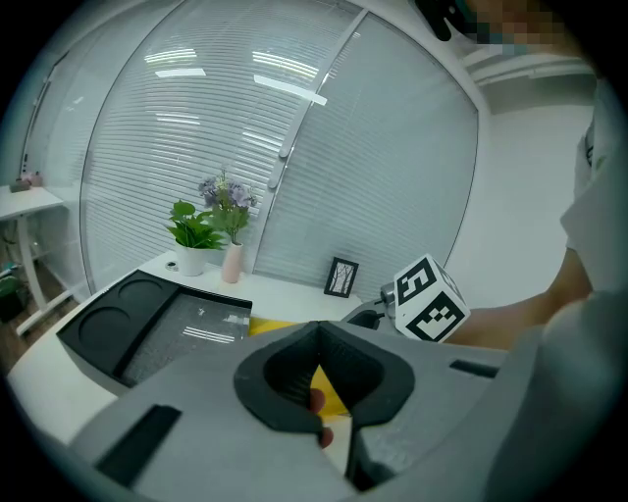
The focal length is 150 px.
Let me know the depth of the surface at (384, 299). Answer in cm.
That's 19.3 centimetres.
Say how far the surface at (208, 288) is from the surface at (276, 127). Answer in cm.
Estimated: 55.7 centimetres.
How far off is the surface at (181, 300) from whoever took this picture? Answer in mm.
Looks like 205 millimetres.
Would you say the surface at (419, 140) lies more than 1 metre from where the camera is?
Nope.
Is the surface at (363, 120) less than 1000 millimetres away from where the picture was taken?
Yep.
